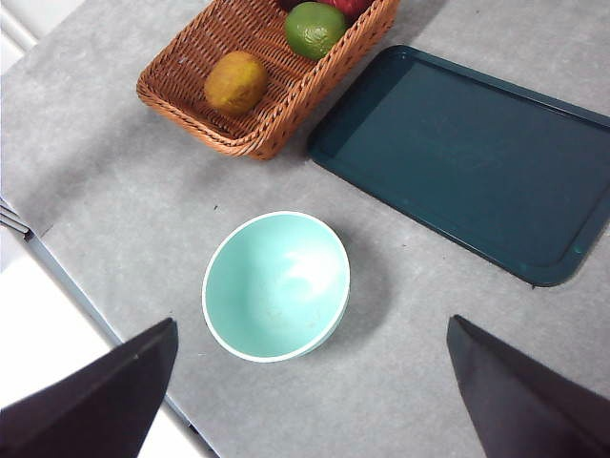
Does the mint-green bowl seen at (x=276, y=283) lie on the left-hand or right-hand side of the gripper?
From what I can see, left.
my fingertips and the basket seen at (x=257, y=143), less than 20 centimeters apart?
No.
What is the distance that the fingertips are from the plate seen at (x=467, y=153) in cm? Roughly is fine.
Estimated at 32 centimeters.
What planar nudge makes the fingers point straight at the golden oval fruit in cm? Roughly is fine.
Just 8 centimeters to the left and 5 centimeters up.
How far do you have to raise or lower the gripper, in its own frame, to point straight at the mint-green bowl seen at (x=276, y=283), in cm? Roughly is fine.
The up/down move of the end effector in its own frame that lines it up with the mint-green bowl seen at (x=276, y=283) is 12 centimeters down.
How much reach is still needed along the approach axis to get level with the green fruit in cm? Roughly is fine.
The green fruit is 38 centimeters ahead.
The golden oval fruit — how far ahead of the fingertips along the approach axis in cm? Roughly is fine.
Around 37 centimeters forward.
